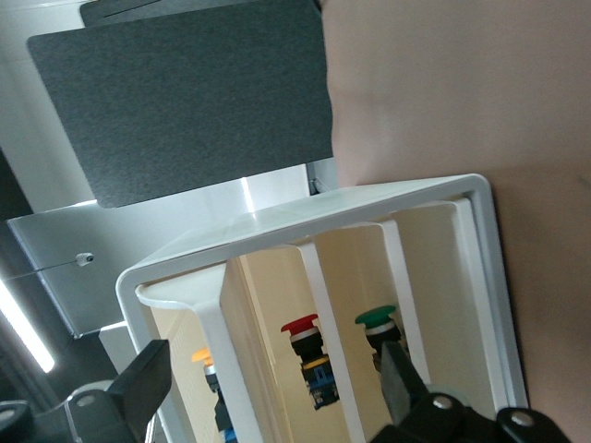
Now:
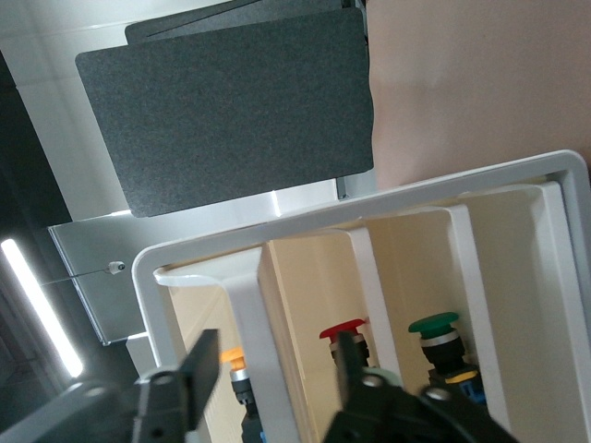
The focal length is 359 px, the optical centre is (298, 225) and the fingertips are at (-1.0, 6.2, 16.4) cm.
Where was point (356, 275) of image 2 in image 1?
[308, 280]
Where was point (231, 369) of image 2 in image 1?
[204, 365]
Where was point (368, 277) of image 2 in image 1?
[316, 283]
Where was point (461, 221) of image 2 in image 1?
[391, 234]
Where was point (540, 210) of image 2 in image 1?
[457, 221]
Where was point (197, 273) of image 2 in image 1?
[173, 298]
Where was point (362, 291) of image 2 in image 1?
[312, 294]
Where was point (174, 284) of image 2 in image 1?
[154, 306]
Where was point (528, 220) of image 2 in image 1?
[449, 227]
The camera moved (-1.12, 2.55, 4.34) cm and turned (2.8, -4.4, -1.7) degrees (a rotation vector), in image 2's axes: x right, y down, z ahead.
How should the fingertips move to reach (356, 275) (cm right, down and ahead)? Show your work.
In image 1: (308, 280)
Lens distortion: small
Corrected for the turn = (308, 280) rotated by (-2.8, 4.4, 1.7) degrees = (334, 299)
Disparity in y = 299 − 275 = 24 px
Pixels from centre = 299 − 225 = 74 px
Depth = (focal length × move down − pixels from centre × move ahead) / disparity = (359 × 2.55 − 74 × 4.34) / 24 = (915.45 − 321.16) / 24 = 594.29 / 24 = 24.8 cm
Right of the camera = (x − centre x) × depth / focal length = (356 − 298) × 24.8 / 359 = 4.0 cm
Down from the camera = (y − centre y) × depth / focal length = (275 − 225) × 24.8 / 359 = 3.5 cm
From the fingertips = (right, down, depth) − fingertips = (4.0, 3.5, 24.8) − (-1.0, 6.2, 16.4) = (5.0, -2.7, 8.4) cm
Between the fingers? no
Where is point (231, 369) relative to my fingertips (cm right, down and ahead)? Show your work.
In image 1: (204, 365)
Lens distortion: small
Corrected for the turn = (204, 365) rotated by (-2.8, 4.4, 1.7) degrees = (227, 380)
Disparity in y = 380 − 369 = 11 px
Pixels from centre = 380 − 225 = 155 px
Depth = (focal length × move down − pixels from centre × move ahead) / disparity = (359 × 2.55 − 155 × 4.34) / 11 = (915.45 − 672.7) / 11 = 242.75 / 11 = 22.1 cm
Right of the camera = (x − centre x) × depth / focal length = (231 − 298) × 22.1 / 359 = -4.1 cm
Down from the camera = (y − centre y) × depth / focal length = (369 − 225) × 22.1 / 359 = 8.9 cm
From the fingertips = (right, down, depth) − fingertips = (-4.1, 8.9, 22.1) − (-1.0, 6.2, 16.4) = (-3.1, 2.7, 5.7) cm
Between the fingers? no
